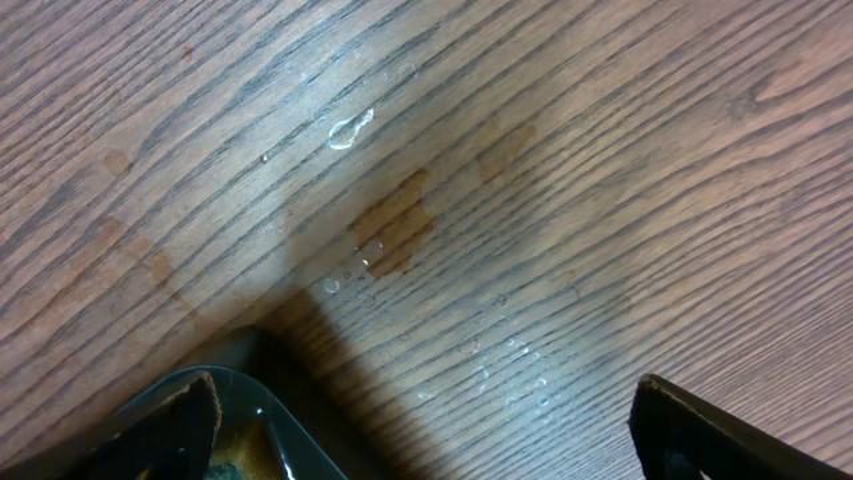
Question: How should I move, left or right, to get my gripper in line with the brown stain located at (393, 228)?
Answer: left

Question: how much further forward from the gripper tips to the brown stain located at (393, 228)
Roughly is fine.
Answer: 9 cm

